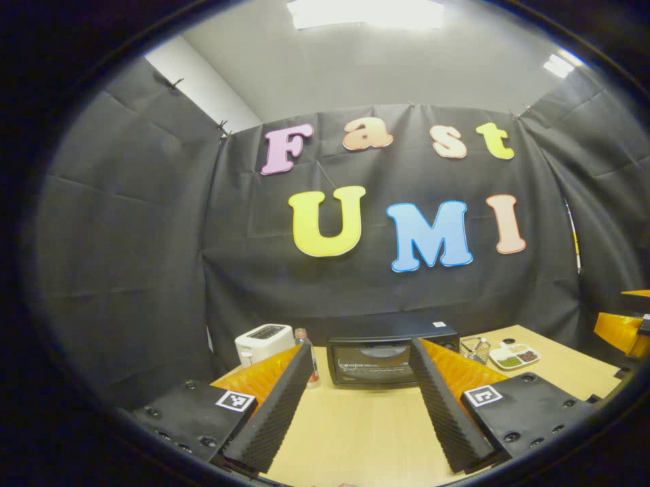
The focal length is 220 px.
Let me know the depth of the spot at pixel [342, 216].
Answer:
0.956 meters
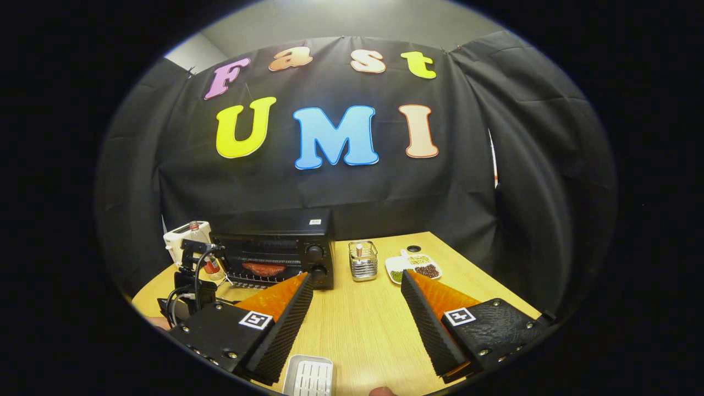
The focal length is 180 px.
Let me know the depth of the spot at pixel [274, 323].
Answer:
0.065 meters
